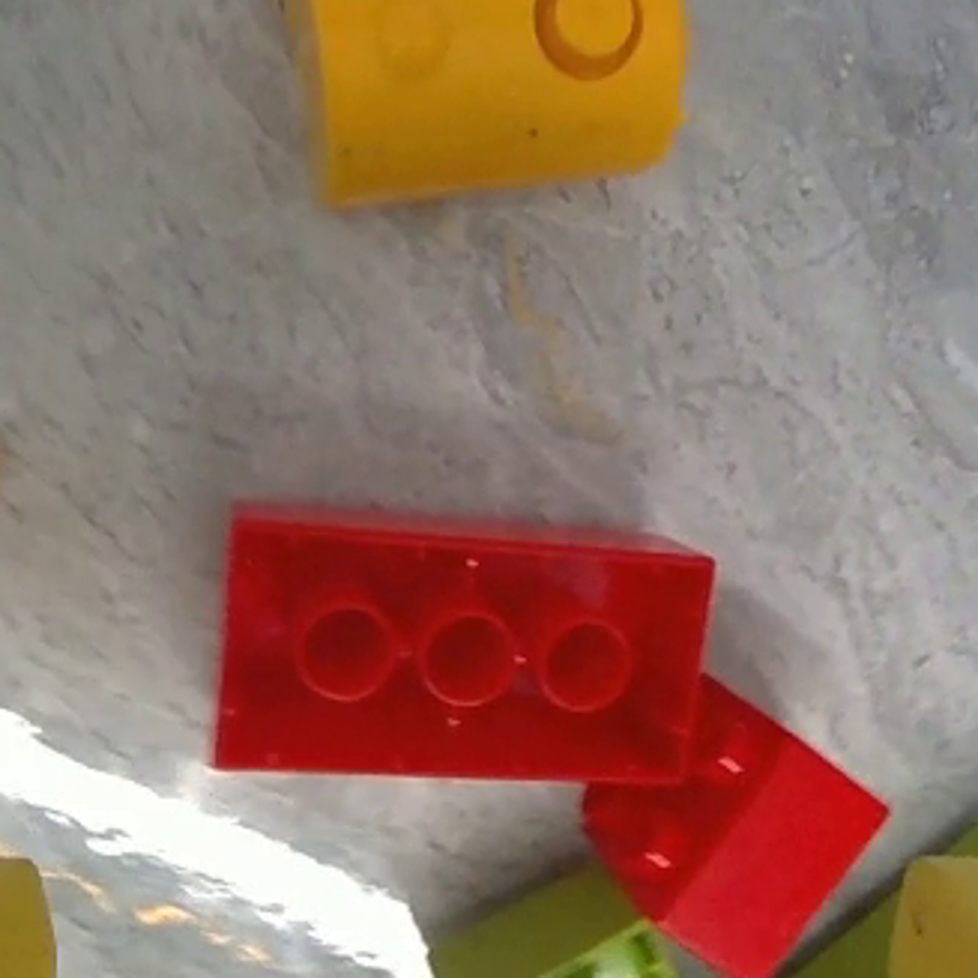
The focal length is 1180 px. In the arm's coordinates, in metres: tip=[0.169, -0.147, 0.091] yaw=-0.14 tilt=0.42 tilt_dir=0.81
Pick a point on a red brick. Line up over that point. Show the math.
Red brick: pixel (468, 644)
Where the gripper would land: (354, 708)
Error right in the image ~ 0.016 m
Error up in the image ~ 0.007 m
Image right, in the arm's axes = (cos(yaw), sin(yaw)) = (cos(-0.14), sin(-0.14)) = (0.990, -0.140)
Image up, in the arm's axes = (-sin(yaw), cos(yaw)) = (0.140, 0.990)
Move = error right * image right + error up * image up = 0.016 * (0.990, -0.140) + 0.007 * (0.140, 0.990) = (0.017, 0.005) m
New position = tip + move = (0.169, -0.147) + (0.017, 0.005) = (0.186, -0.142) m
Distance to move = sqrt(0.017**2 + 0.005**2) = 0.018 m
Lined up to begin with (within 0.02 m)? 0.018 < 0.02, so yes
